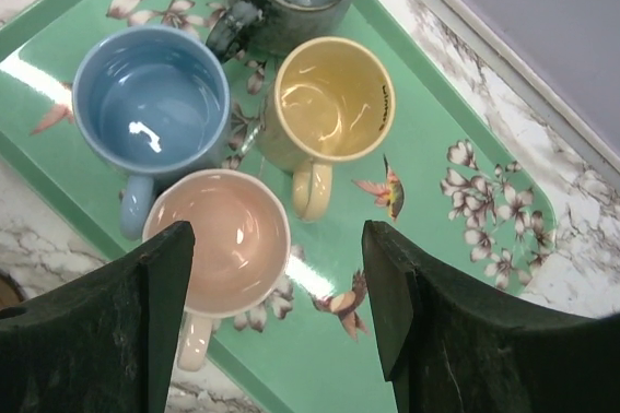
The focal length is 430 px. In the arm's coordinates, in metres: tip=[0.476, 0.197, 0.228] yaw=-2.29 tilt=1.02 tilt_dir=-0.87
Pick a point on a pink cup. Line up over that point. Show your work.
Pink cup: pixel (237, 220)
Going straight down, the gripper lands at: (227, 228)
Gap right in the image ≈ 0.009 m
Gap up in the image ≈ 0.006 m
Image right, in the arm's axes = (cos(yaw), sin(yaw)) = (cos(-2.29), sin(-2.29)) = (-0.659, -0.752)
Image up, in the arm's axes = (-sin(yaw), cos(yaw)) = (0.752, -0.659)
Move = gap right × image right + gap up × image up = 0.009 × (-0.659, -0.752) + 0.006 × (0.752, -0.659) = (-0.001, -0.011) m
Goal = tip + move = (0.476, 0.197) + (-0.001, -0.011) = (0.475, 0.186) m
Distance to move = √((-0.001)² + (-0.011)²) = 0.011 m
Lined up to begin with (within 0.02 m)? 0.011 < 0.02, so yes
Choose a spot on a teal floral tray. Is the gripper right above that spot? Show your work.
Teal floral tray: pixel (301, 353)
Going straight down, the gripper lands at: (227, 228)
Gap right in the image ≈ 0.061 m
Gap up in the image ≈ -0.103 m
Image right, in the arm's axes = (cos(yaw), sin(yaw)) = (cos(-2.29), sin(-2.29)) = (-0.659, -0.752)
Image up, in the arm's axes = (-sin(yaw), cos(yaw)) = (0.752, -0.659)
Move = gap right × image right + gap up × image up = 0.061 × (-0.659, -0.752) + (-0.103) × (0.752, -0.659) = (-0.118, 0.022) m
Goal = tip + move = (0.476, 0.197) + (-0.118, 0.022) = (0.358, 0.219) m
Distance to move = √((-0.118)² + 0.022²) = 0.120 m
Lined up (within 0.02 m)? 0.120 ≥ 0.02, so no
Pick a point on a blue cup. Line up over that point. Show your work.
Blue cup: pixel (150, 91)
Going straight down, the gripper lands at: (227, 228)
Gap right in the image ≈ -0.057 m
Gap up in the image ≈ 0.097 m
Image right, in the arm's axes = (cos(yaw), sin(yaw)) = (cos(-2.29), sin(-2.29)) = (-0.659, -0.752)
Image up, in the arm's axes = (-sin(yaw), cos(yaw)) = (0.752, -0.659)
Move = gap right × image right + gap up × image up = -0.057 × (-0.659, -0.752) + 0.097 × (0.752, -0.659) = (0.111, -0.021) m
Goal = tip + move = (0.476, 0.197) + (0.111, -0.021) = (0.587, 0.176) m
Distance to move = √(0.111² + (-0.021)²) = 0.113 m
Lined up to begin with (within 0.02 m)? 0.113 ≥ 0.02, so no
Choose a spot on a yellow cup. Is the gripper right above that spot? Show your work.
Yellow cup: pixel (330, 103)
Going straight down, the gripper lands at: (227, 228)
Gap right in the image ≈ 0.085 m
Gap up in the image ≈ 0.104 m
Image right, in the arm's axes = (cos(yaw), sin(yaw)) = (cos(-2.29), sin(-2.29)) = (-0.659, -0.752)
Image up, in the arm's axes = (-sin(yaw), cos(yaw)) = (0.752, -0.659)
Move = gap right × image right + gap up × image up = 0.085 × (-0.659, -0.752) + 0.104 × (0.752, -0.659) = (0.022, -0.132) m
Goal = tip + move = (0.476, 0.197) + (0.022, -0.132) = (0.498, 0.065) m
Distance to move = √(0.022² + (-0.132)²) = 0.134 m
Lined up (within 0.02 m)? 0.134 ≥ 0.02, so no
